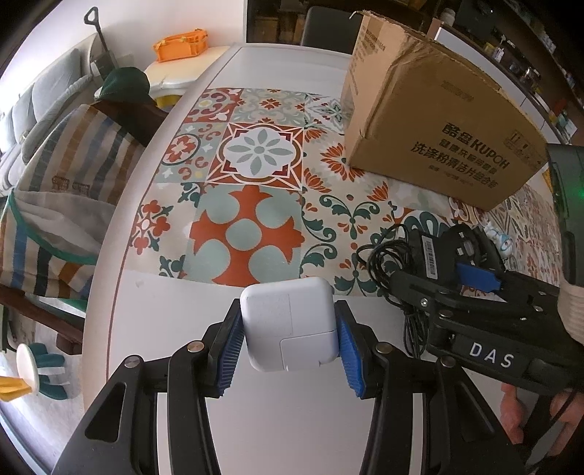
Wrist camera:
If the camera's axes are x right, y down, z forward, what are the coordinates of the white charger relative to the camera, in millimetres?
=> (0, 34, 98)
